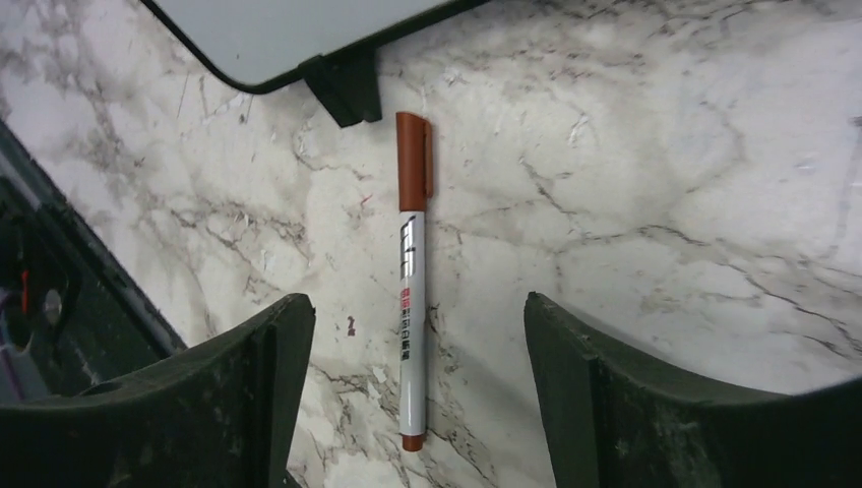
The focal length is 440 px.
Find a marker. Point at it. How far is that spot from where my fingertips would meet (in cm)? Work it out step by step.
Where the fingertips would meet: pixel (417, 303), depth ≈ 14.9 cm
Marker: pixel (414, 127), depth ≈ 18.0 cm
Ahead = object depth − fingertip depth = 18.0 − 14.9 = 3.1 cm
Right of the fingertips ≈ -0.3 cm
Down from the fingertips ≈ -6.7 cm
Total distance = √(ahead² + right² + down²) = √(3.1² + (-0.3)² + (-6.7)²) = 7.4 cm
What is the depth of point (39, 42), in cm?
39.9
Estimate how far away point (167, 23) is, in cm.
18.8
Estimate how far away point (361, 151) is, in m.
0.206
